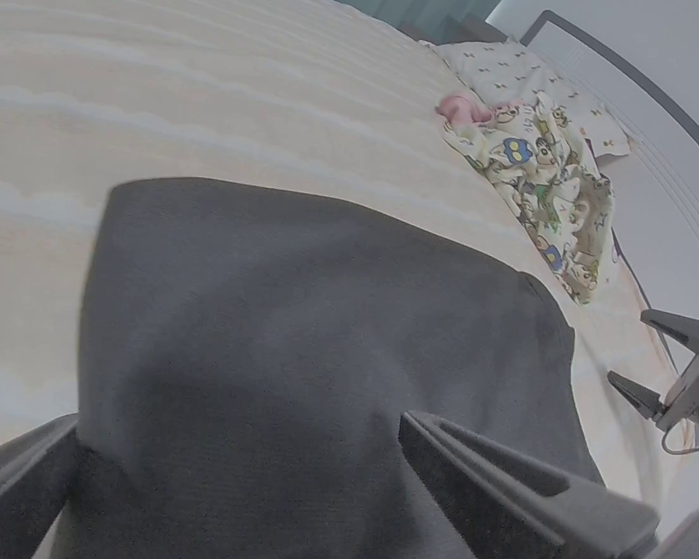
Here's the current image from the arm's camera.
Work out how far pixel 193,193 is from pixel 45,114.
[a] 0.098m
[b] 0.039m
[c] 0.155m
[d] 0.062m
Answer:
a
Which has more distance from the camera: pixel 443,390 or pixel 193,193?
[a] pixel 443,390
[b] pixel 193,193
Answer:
a
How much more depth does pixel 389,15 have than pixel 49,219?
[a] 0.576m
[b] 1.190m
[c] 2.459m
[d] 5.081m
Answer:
b
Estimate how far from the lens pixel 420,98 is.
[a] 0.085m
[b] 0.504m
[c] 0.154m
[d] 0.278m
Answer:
b
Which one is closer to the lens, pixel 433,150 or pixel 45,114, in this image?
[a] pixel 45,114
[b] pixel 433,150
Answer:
a
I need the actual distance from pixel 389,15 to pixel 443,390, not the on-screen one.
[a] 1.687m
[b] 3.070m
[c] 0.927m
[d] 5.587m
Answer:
a
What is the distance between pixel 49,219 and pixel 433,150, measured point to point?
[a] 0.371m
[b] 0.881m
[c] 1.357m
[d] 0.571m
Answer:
a
